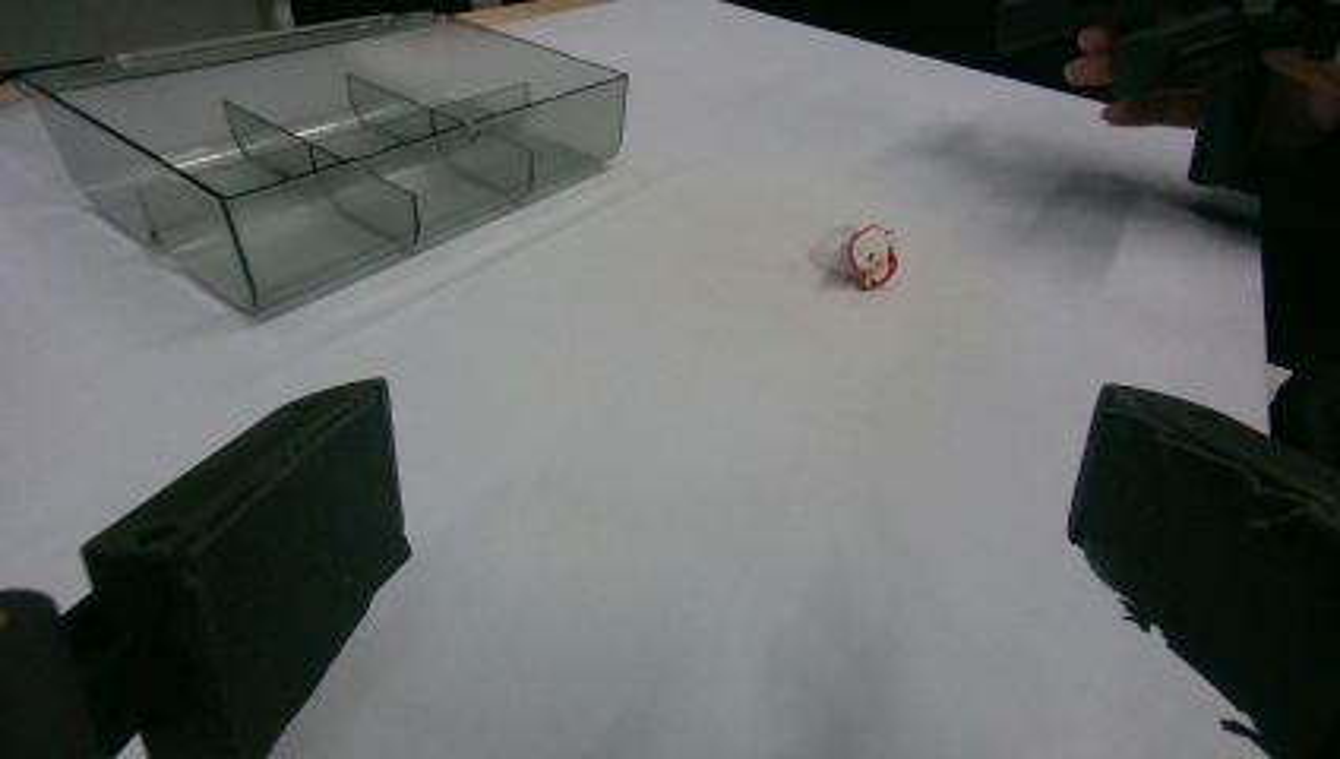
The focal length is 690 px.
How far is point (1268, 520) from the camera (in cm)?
6.1
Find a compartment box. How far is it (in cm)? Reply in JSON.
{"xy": [292, 153], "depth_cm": 26.9}
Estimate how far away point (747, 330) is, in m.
0.249
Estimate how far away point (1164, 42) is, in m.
0.267
